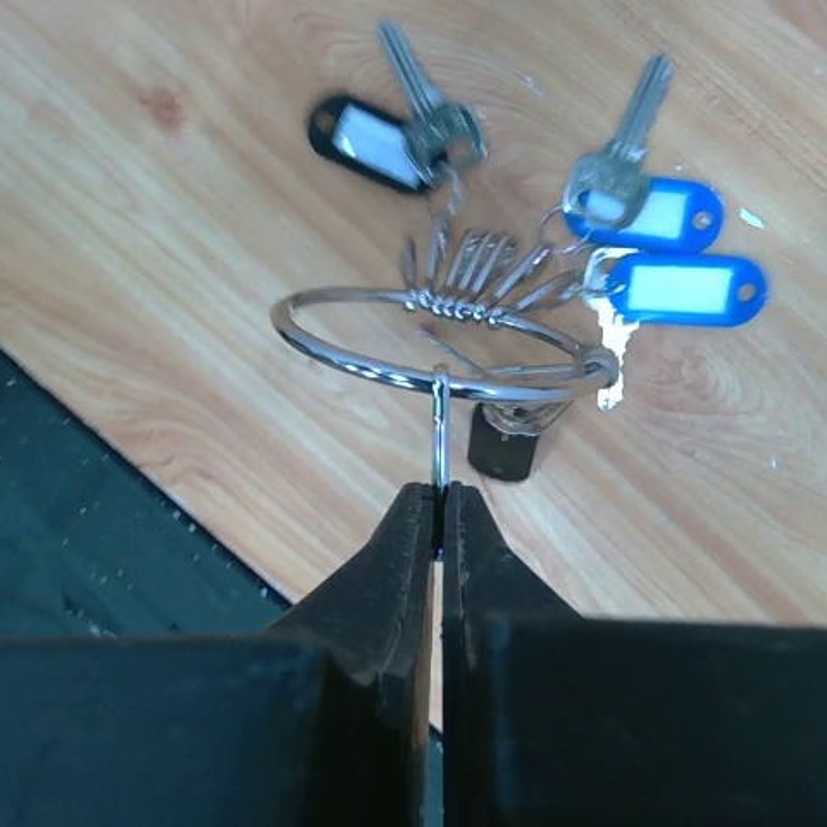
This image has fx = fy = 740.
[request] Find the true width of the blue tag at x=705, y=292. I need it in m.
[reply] 0.021 m
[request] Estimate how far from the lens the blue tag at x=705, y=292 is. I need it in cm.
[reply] 23.1 cm
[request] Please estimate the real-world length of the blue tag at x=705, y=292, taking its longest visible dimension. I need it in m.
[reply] 0.049 m
